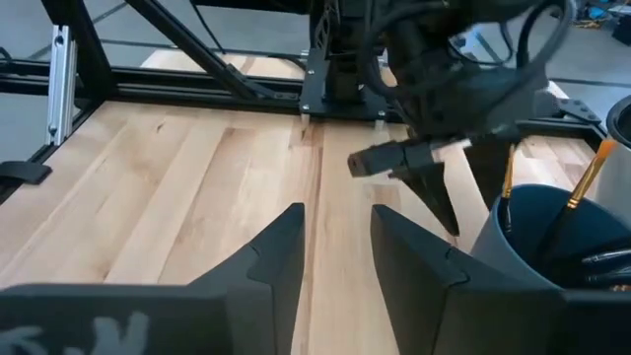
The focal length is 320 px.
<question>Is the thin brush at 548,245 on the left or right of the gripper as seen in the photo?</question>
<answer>right</answer>
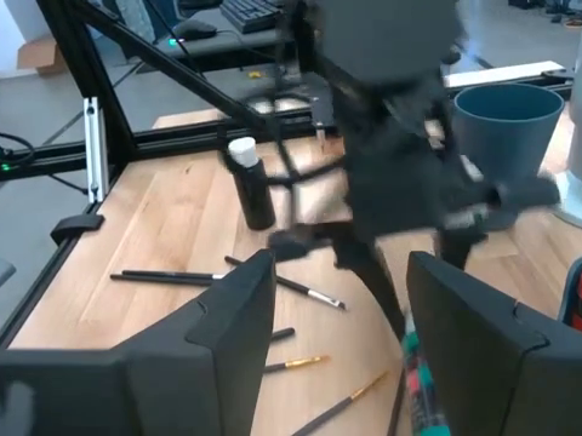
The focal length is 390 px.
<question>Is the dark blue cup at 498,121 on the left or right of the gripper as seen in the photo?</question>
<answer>right</answer>
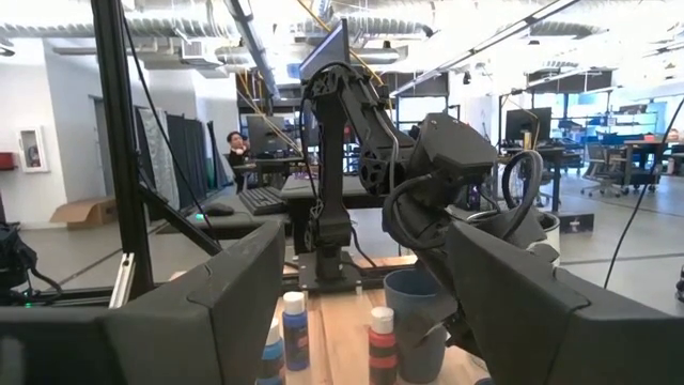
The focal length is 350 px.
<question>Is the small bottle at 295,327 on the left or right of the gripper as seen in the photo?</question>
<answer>left</answer>
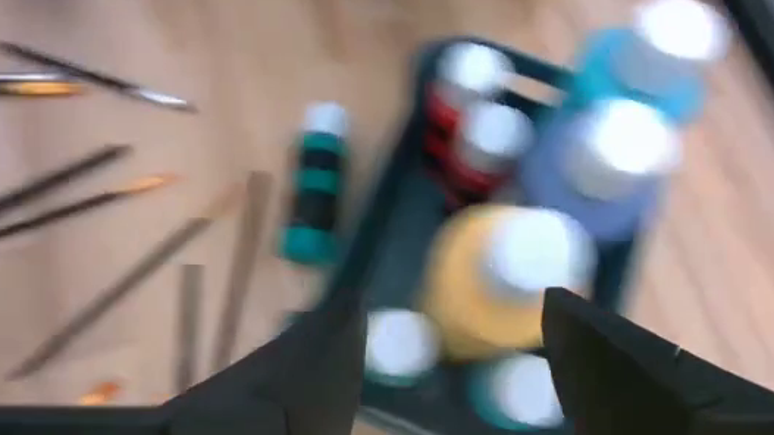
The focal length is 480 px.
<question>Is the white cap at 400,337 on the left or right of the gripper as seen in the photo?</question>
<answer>left</answer>
